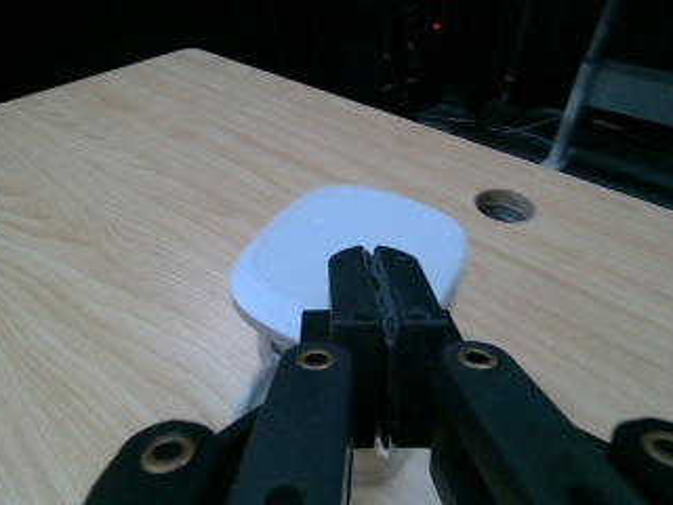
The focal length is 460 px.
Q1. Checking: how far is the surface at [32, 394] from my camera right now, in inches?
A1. 9.9

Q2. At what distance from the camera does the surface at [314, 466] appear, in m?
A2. 0.051

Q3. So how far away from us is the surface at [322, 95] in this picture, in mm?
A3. 564

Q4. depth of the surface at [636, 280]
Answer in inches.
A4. 12.8

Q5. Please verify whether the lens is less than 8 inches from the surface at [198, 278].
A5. no

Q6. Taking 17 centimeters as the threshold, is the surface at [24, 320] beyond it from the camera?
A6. yes

